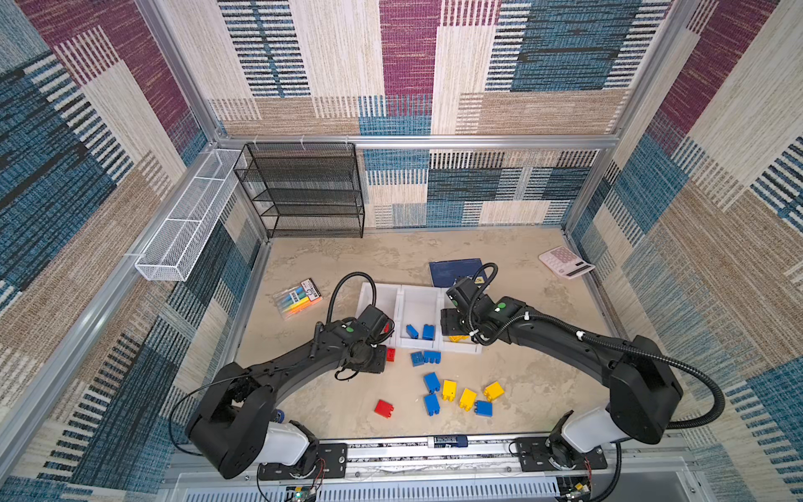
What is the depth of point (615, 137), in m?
0.941
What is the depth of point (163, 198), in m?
0.755
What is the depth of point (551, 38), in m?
0.768
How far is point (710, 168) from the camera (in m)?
0.680
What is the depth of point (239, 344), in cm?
96.4
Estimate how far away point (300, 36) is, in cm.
75.2
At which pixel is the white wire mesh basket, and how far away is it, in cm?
(170, 252), 71.8 cm
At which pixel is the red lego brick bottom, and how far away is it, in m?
(385, 408), 0.818 m
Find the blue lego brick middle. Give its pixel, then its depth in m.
(431, 380), 0.856 m
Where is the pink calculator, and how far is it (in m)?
(569, 265), 1.088 m
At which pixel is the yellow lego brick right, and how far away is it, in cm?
(494, 391), 82.8 cm
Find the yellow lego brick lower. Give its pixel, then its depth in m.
(469, 397), 0.811 m
